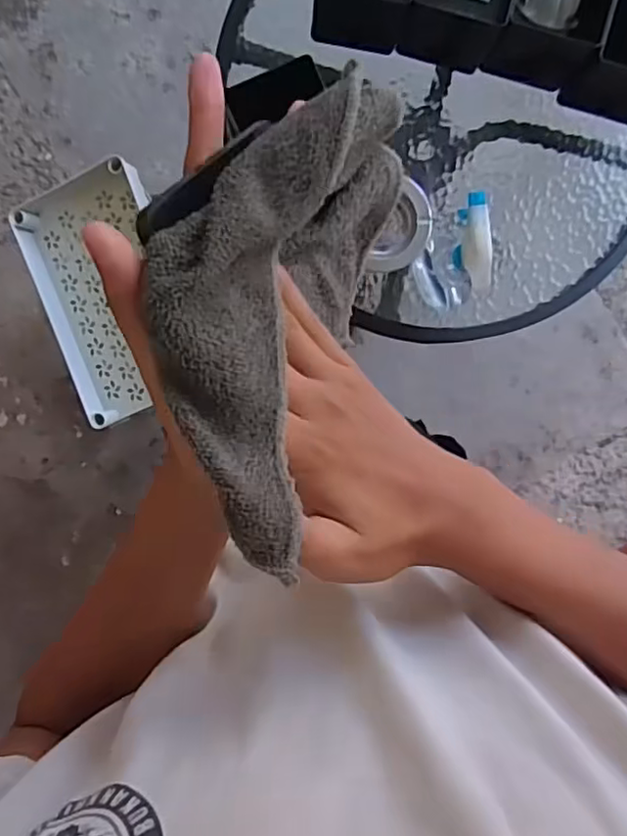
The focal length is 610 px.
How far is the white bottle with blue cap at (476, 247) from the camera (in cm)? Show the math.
Edge pixels: (477, 191), (476, 292)
Physical span ≈ 10.4 cm
Apparent span = sqrt((477 - 476)^2 + (292 - 191)^2) = 101 px
Distance from the camera = focal length * physical span / apparent span = 610 * 10.4 / 101 = 62.8 cm
